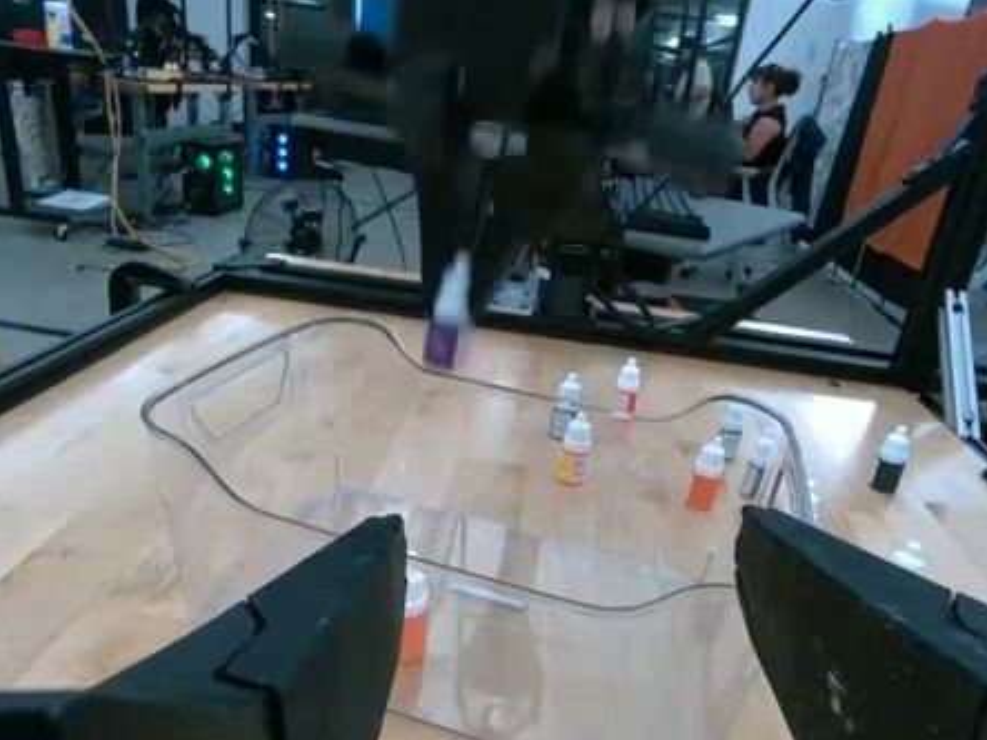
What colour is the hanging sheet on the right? Orange
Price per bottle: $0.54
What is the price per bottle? $0.54
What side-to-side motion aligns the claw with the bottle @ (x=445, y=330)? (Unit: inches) 1.3 left
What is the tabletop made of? The tabletop looks like light-coloured wood.
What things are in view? Small dropper bottles, a clear bin, black gripper jaws, a table, a fan, a seated person
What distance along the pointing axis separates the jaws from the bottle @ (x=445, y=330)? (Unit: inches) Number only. 7.9
